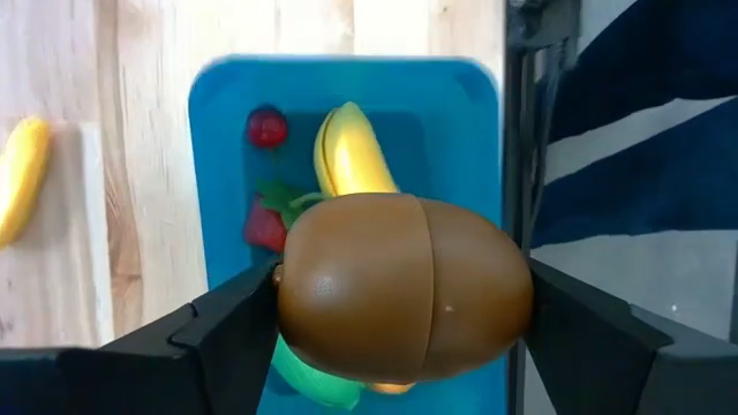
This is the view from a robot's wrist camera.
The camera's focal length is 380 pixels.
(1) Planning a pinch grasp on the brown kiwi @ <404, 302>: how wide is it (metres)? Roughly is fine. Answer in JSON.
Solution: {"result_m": 0.06}
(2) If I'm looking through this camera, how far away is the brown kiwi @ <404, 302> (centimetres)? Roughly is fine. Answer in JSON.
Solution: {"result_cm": 8}
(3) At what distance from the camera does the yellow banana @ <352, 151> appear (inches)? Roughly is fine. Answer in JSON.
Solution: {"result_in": 7}
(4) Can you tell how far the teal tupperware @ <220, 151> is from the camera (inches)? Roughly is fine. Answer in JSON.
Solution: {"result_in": 6}
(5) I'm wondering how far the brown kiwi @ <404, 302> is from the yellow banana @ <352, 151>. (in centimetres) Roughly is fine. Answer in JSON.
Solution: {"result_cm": 12}
